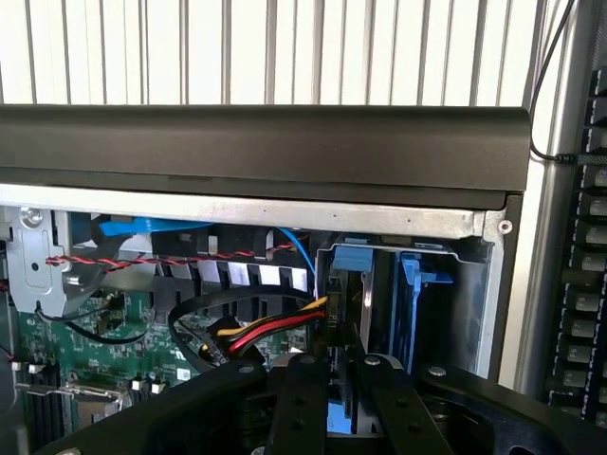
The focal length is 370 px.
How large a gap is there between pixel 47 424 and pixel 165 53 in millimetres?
400

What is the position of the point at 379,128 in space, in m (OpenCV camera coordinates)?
(0.028, -0.038, 0.138)

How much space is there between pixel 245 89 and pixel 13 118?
18.9cm

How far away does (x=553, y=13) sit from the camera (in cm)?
27.0

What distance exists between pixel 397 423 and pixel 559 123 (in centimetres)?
28.7

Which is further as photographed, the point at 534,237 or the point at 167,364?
the point at 167,364

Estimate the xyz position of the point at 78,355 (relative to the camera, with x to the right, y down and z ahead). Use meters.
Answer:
(-0.230, 0.127, 0.377)

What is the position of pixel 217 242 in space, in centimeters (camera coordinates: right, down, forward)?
(-5.2, 0.6, 22.8)

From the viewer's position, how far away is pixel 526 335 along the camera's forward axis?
30.3 centimetres

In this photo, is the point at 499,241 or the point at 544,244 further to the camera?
the point at 544,244

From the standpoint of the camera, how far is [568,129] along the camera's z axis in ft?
0.882

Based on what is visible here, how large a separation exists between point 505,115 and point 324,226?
7.6cm

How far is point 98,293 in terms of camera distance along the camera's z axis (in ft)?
1.167

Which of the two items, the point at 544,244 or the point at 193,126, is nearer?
the point at 193,126

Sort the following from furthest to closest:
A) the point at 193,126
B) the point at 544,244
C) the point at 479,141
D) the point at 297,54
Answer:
the point at 297,54 > the point at 544,244 > the point at 193,126 > the point at 479,141

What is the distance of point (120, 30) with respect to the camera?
33.8 cm

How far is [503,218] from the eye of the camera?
13.3 cm

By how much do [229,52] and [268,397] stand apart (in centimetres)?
30.7

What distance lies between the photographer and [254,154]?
14.8 centimetres

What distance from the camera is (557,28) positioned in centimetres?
27.0

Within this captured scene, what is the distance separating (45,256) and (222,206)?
0.189 meters

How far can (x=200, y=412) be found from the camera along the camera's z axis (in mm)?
85

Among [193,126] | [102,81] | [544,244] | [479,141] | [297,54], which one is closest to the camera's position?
[479,141]
